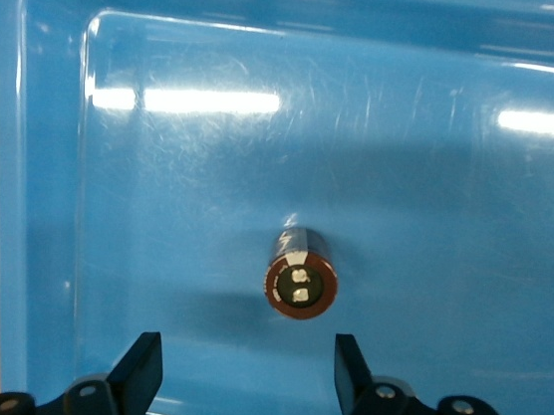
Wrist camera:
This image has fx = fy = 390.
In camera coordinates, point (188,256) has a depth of 8in.
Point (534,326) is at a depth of 8in.
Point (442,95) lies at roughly 7in from the camera.
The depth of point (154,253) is 8in.
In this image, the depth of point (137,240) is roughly 8in.
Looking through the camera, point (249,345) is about 8in away.
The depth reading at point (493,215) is 7in.
